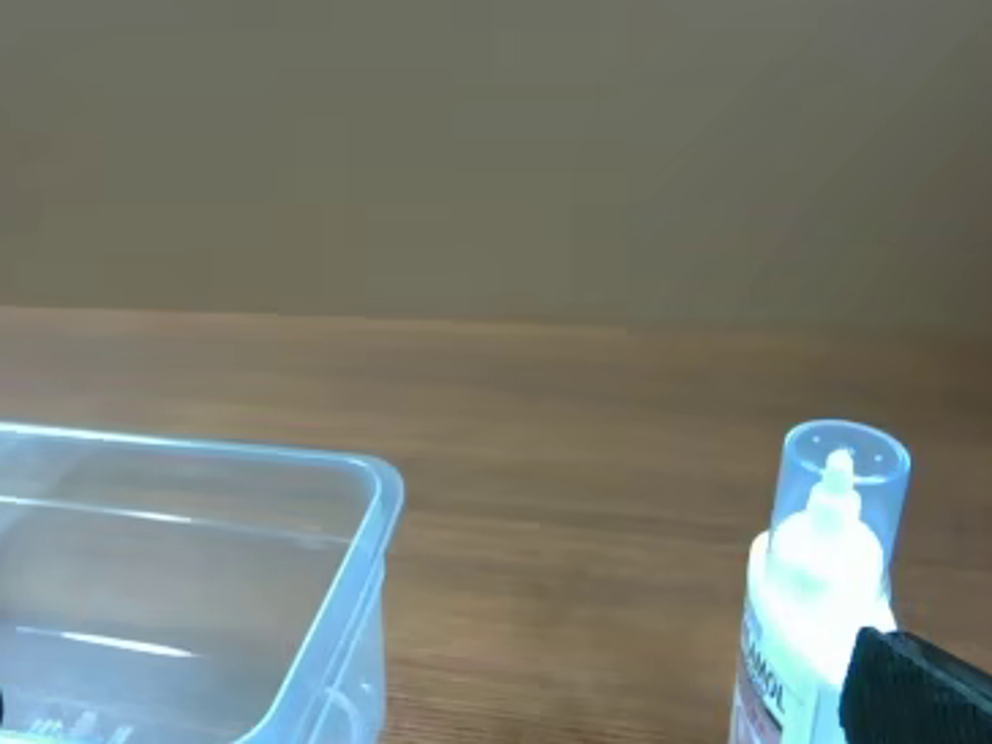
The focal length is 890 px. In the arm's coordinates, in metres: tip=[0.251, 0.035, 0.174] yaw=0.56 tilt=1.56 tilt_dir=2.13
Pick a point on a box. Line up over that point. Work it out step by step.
Box: pixel (164, 562)
Spot straight below the gripper: below the image
Offset right in the image ≈ -0.114 m
Offset up in the image ≈ 0.197 m
Image right, in the arm's axes = (cos(yaw), sin(yaw)) = (cos(0.56), sin(0.56)) = (0.847, 0.531)
Image up, in the arm's axes = (-sin(yaw), cos(yaw)) = (-0.531, 0.847)
Move = offset right × image right + offset up × image up = -0.114 × (0.847, 0.531) + 0.197 × (-0.531, 0.847) = (-0.201, 0.106) m
Goal = tip + move = (0.251, 0.035) + (-0.201, 0.106) = (0.050, 0.141) m
Length of the move = √((-0.201)² + 0.106²) = 0.227 m
Lined up before the move (within 0.02 m)? 0.227 ≥ 0.02, so no
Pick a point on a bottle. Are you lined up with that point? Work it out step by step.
Bottle: pixel (824, 549)
Spot straight below the gripper: below the image
Offset right in the image ≈ 0.092 m
Offset up in the image ≈ 0.110 m
Image right, in the arm's axes = (cos(yaw), sin(yaw)) = (cos(0.56), sin(0.56)) = (0.847, 0.531)
Image up, in the arm's axes = (-sin(yaw), cos(yaw)) = (-0.531, 0.847)
Move = offset right × image right + offset up × image up = 0.092 × (0.847, 0.531) + 0.110 × (-0.531, 0.847) = (0.020, 0.142) m
Goal = tip + move = (0.251, 0.035) + (0.020, 0.142) = (0.271, 0.177) m
Length of the move = √(0.020² + 0.142²) = 0.143 m
Lined up (within 0.02 m)? 0.143 ≥ 0.02, so no
